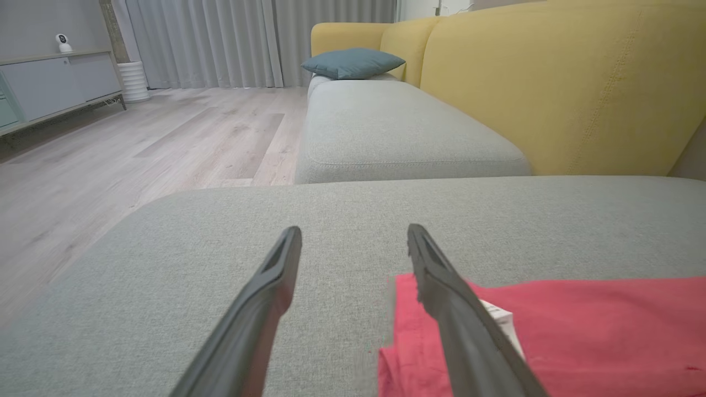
i need the depth for the red cloth at (579, 331)
Reply in plain English. Answer: 18.0 cm or so.
How far into the scene is the surface at (147, 339), counting from the camera? Reply in plain English. Answer: Around 20.0 cm.
Say how far the grey seat at (397, 127) is from the red cloth at (579, 331). Reply in plain English. Answer: Roughly 59.4 cm.
